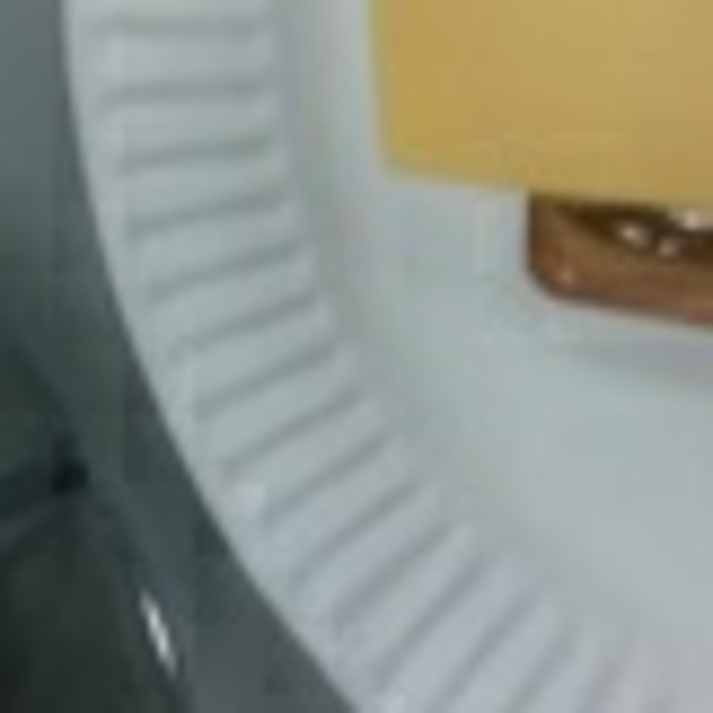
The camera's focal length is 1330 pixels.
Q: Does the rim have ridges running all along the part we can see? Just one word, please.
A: Yes
Q: Are the camera and the surface at <664, 74> less than 7 inches apart? Write 1 for yes and 0 for no.
A: 1
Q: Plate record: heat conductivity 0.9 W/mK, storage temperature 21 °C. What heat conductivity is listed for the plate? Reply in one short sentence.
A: The plate's listed heat conductivity is 0.9 W/mK.
Q: How far is the cheese near <638, 4> from me, looking through this camera in inches?
A: 5.2
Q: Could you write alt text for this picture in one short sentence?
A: A flat yellow square-cornered piece lies over a glossy brown item on a white plate with a ridged rim.
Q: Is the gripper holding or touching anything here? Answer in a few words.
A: Nothing that can be seen
Q: Estimate the true distance between the surface at <664, 74> and the cheese near <638, 4>. Use inches.
A: 0.3
Q: What depth would a depth sensor at the camera report for the surface at <180, 312> in inches?
A: 7.5
